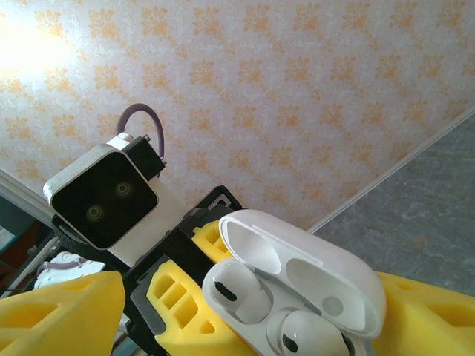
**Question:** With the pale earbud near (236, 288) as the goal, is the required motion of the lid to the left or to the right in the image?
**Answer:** Left.

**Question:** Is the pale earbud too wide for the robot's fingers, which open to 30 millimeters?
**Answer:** Nope.

